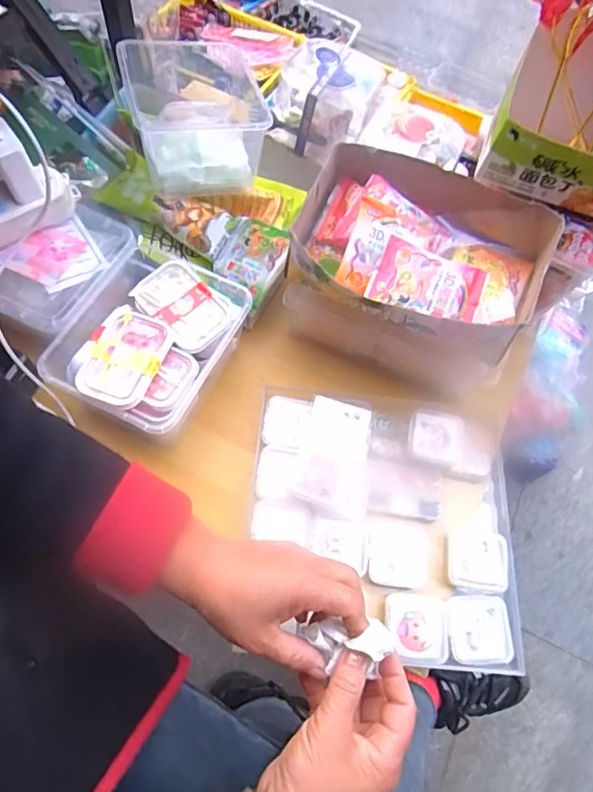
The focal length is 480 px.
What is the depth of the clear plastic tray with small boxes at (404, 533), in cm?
46.8
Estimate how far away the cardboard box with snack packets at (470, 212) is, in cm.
50.4
